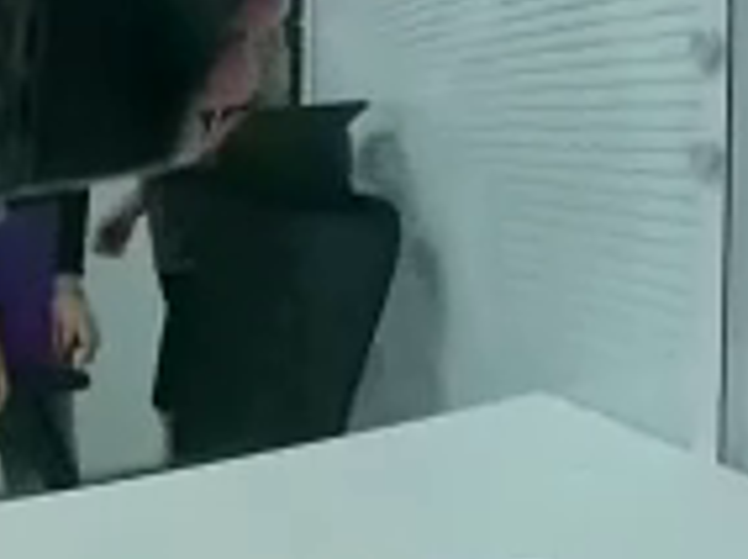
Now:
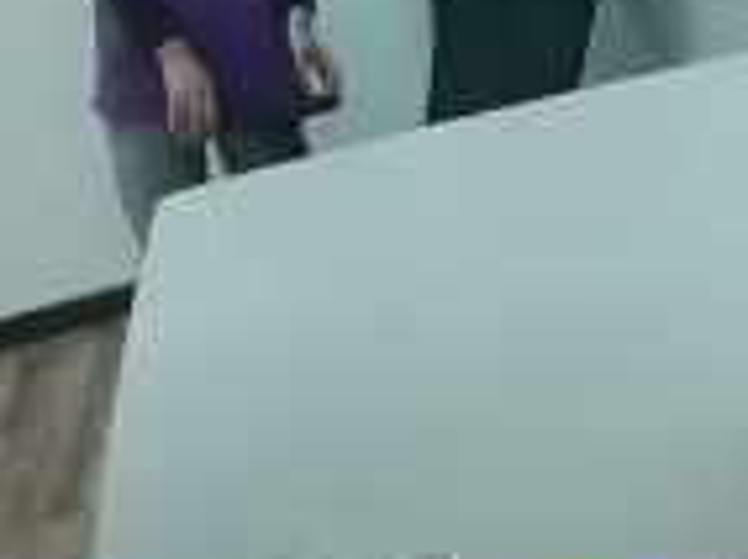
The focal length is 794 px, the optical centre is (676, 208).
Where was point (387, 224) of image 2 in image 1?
out of view
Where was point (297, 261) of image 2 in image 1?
out of view
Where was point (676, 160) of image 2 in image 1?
[424, 541]
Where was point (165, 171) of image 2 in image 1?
out of view
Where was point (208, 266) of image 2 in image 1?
out of view
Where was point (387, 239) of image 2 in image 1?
out of view
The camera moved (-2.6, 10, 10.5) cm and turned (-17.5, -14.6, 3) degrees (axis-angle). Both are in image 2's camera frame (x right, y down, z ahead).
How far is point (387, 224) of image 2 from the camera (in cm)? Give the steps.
Match in image 1: out of view, so can't triangulate
Depth ≈ 46.1 cm
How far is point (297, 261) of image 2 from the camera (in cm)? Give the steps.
Match in image 1: out of view, so can't triangulate
Depth ≈ 42.1 cm
